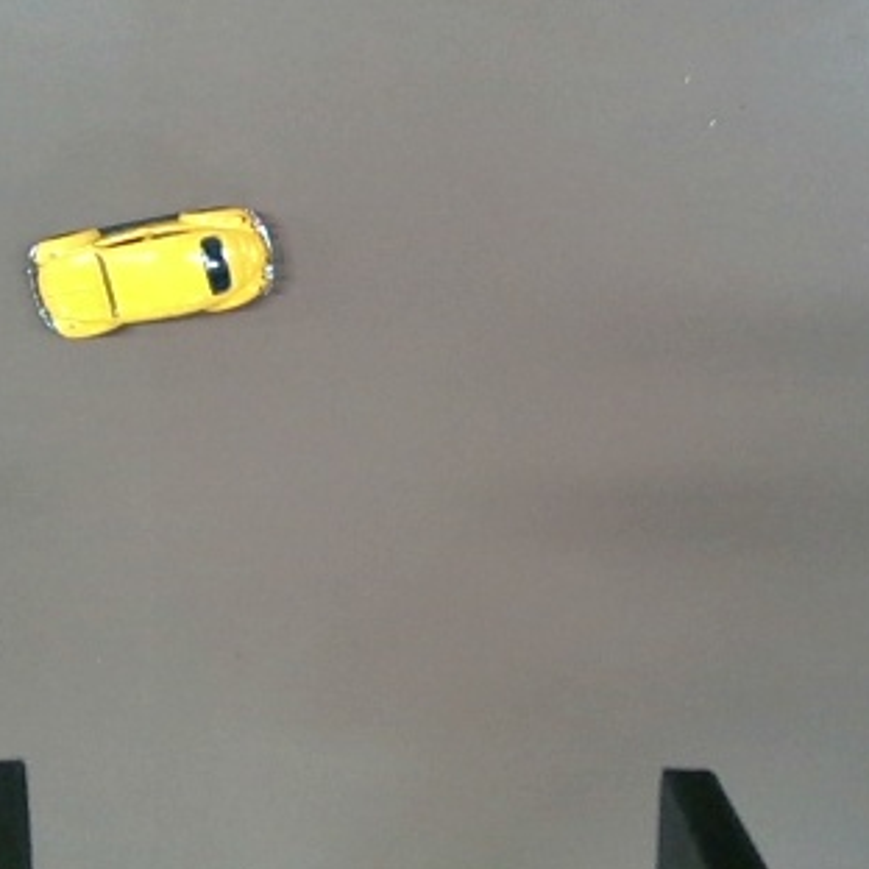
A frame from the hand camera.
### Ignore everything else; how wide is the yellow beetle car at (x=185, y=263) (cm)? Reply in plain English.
Edge to edge, the yellow beetle car at (x=185, y=263) spans 4.5 cm.

